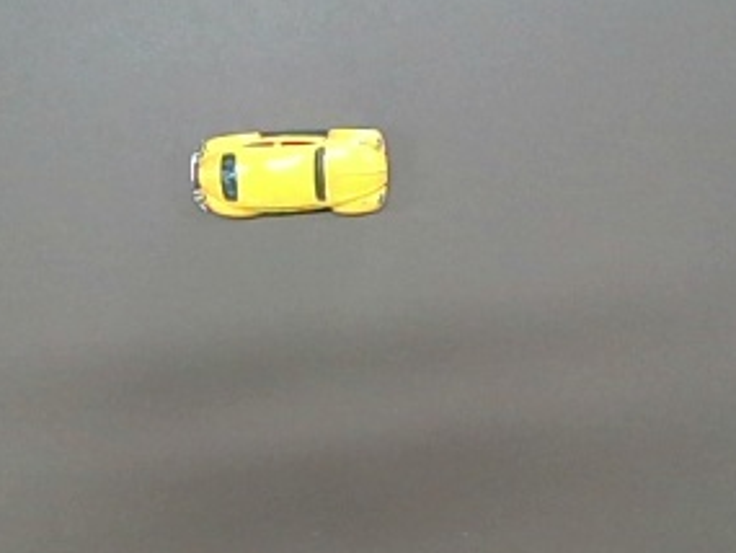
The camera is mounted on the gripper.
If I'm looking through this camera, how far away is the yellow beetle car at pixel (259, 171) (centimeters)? I'd say 55.0 cm.
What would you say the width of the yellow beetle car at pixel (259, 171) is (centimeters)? Probably around 4.5 cm.
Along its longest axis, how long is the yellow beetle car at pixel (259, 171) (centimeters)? Maybe 11.0 cm.
